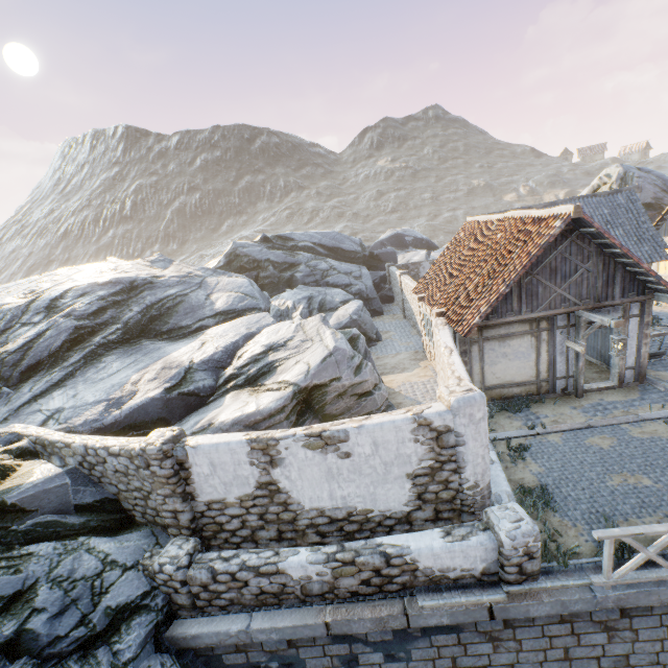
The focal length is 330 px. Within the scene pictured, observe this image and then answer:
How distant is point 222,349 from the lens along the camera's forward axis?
1307 cm

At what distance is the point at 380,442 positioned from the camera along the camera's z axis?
6.34 metres

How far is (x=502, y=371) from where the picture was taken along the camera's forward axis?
1100 cm

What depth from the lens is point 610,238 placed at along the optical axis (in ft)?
29.0

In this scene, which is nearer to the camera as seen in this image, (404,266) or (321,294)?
(321,294)

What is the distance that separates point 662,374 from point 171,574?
15.4 metres

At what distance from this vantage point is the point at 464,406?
19.8 ft

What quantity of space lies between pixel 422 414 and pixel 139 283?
16.6 meters

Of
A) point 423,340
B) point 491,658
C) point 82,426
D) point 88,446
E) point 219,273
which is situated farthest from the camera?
point 219,273

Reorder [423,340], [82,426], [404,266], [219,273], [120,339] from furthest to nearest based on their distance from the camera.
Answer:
[404,266]
[219,273]
[423,340]
[120,339]
[82,426]

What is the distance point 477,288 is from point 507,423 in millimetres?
4307

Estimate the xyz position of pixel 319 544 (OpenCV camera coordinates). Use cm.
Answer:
(-30, 446, 708)

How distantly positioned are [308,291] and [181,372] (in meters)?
12.0

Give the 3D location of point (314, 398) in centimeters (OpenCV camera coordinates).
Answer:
(-59, 196, 1019)

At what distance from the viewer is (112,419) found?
9680 millimetres

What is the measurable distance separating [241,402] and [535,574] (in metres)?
7.95

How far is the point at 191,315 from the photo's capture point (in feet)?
54.5

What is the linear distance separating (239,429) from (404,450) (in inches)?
188

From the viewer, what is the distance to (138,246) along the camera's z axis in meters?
79.8

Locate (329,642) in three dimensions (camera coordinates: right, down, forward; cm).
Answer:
(-9, 580, 628)

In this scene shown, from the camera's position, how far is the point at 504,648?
609 centimetres

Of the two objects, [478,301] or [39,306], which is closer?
[478,301]

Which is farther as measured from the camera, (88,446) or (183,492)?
(88,446)
